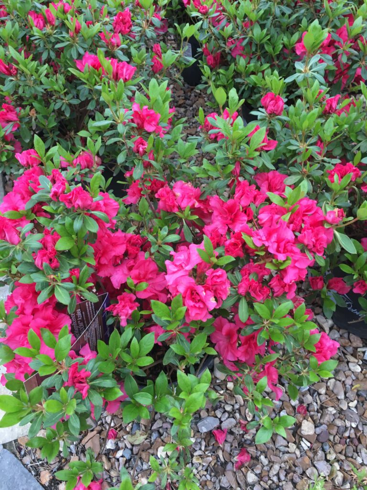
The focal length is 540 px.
Query: For my lab report, what is the width of the magenta bloom at (79, 380)?
1) 44 mm
2) 31 mm
Result: 1) 44 mm
Query: How big is the plant label tag at (83, 330) along its longest side?
1) 180 mm
2) 121 mm
3) 81 mm
Result: 1) 180 mm
Query: What's the 3D distance the magenta bloom at (79, 380) to the black plastic nursery pot at (195, 68)?
1) 338 mm
2) 643 mm
3) 2336 mm
4) 1226 mm
Result: 4) 1226 mm
Query: Check which of the pink azalea flower at (324, 347) and the black plastic nursery pot at (195, 68) is farther from the camera.
1) the black plastic nursery pot
2) the pink azalea flower
Result: 1) the black plastic nursery pot
Query: Using depth, how far is the plant label tag at (83, 330) from the pink azalea flower at (324, 347)?
1) 65 mm
2) 201 mm
3) 352 mm
4) 114 mm
Result: 3) 352 mm
